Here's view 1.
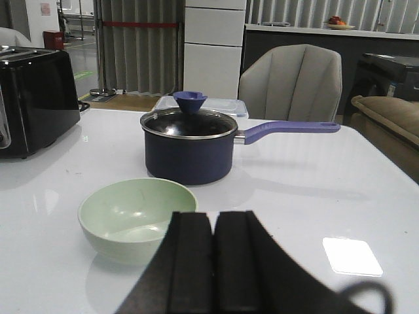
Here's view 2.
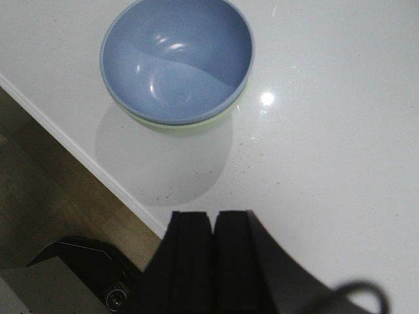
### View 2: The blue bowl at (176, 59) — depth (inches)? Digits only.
13.3

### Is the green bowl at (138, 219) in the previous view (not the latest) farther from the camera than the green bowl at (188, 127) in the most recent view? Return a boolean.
true

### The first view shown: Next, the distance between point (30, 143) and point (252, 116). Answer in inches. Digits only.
43.0

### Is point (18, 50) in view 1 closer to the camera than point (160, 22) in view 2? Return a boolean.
false

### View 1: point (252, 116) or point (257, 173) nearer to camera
point (257, 173)

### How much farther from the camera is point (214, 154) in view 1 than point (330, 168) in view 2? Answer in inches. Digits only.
8.7

